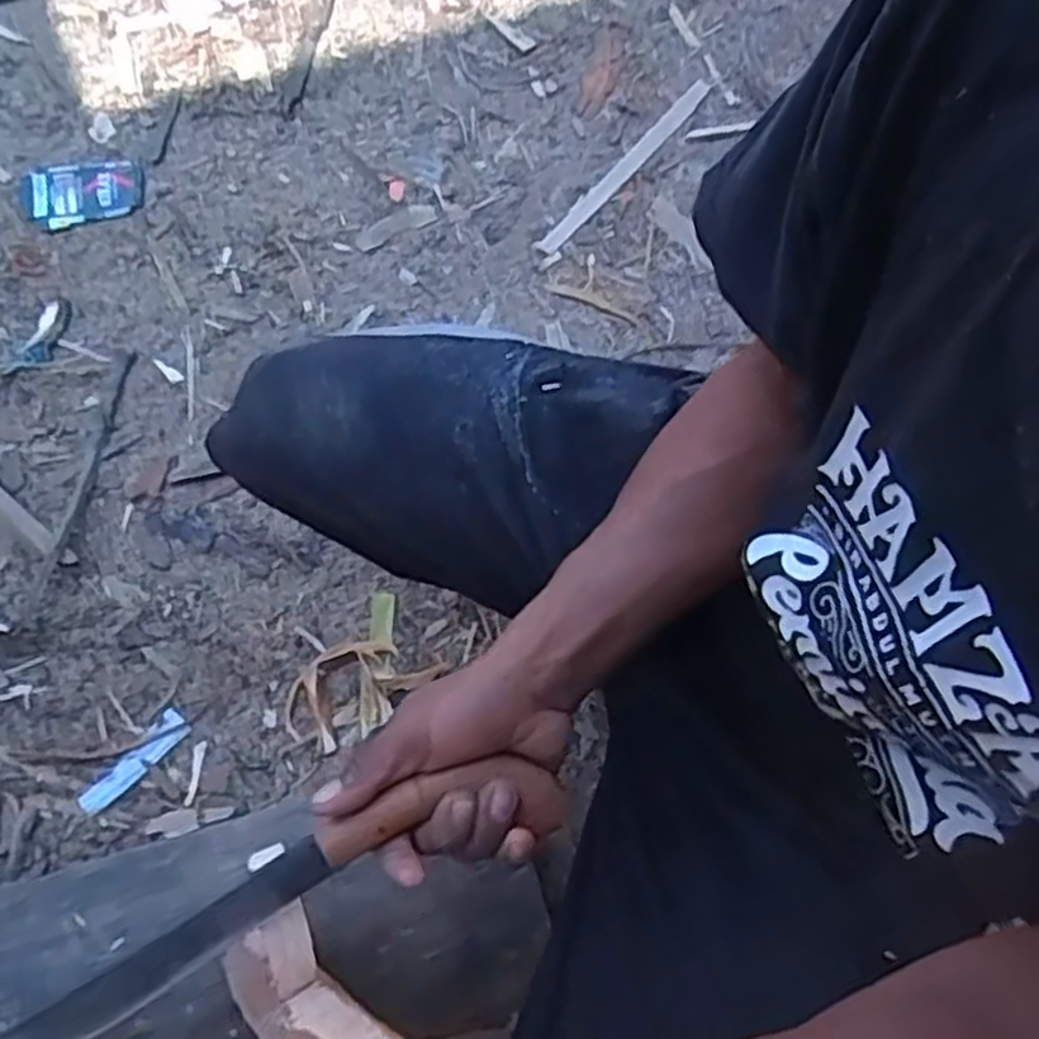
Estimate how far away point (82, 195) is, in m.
0.86
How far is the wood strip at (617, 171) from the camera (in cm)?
92.1
